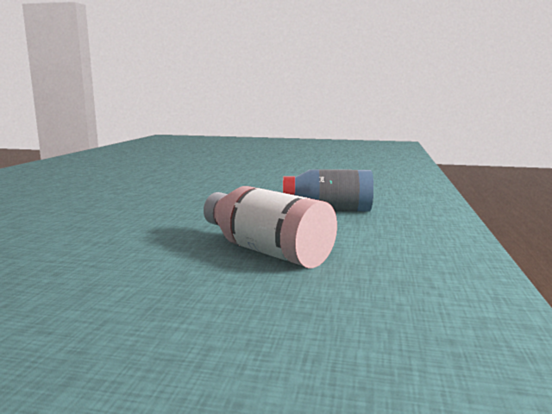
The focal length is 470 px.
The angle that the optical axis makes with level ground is 15°.
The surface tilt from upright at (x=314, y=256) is 0°.
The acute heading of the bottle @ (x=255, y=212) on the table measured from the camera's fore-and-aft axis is 48°.
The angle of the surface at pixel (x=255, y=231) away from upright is 0°.
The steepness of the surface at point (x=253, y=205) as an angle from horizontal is 46°.
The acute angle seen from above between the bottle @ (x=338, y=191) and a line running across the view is 2°.
